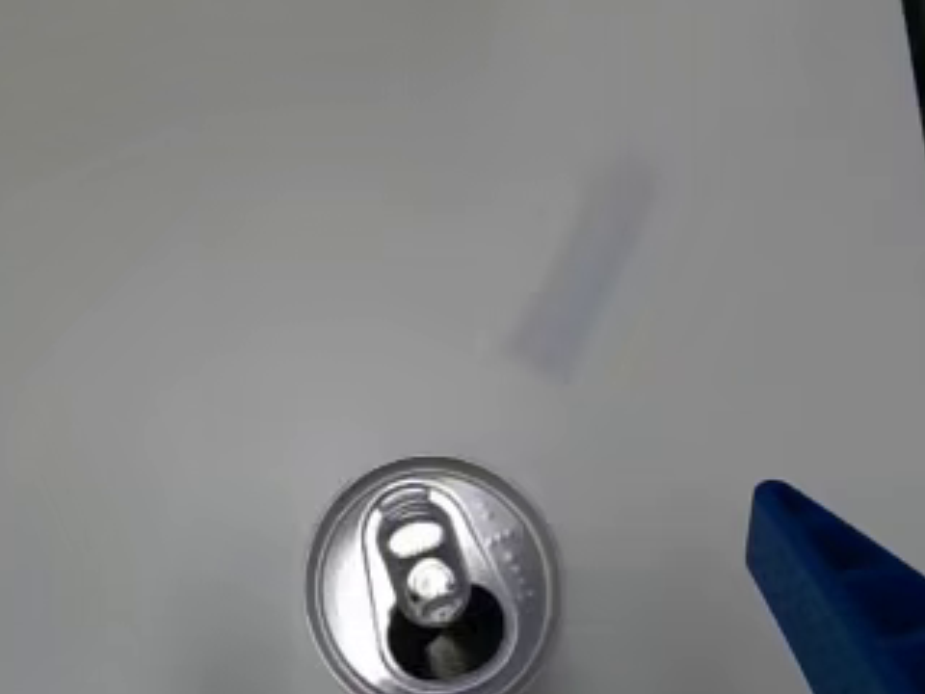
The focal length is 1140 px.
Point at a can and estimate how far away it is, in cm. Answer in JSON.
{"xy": [417, 588], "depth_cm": 22.2}
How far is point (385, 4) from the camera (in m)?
0.401
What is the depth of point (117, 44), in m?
0.402
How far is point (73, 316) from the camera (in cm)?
36.2
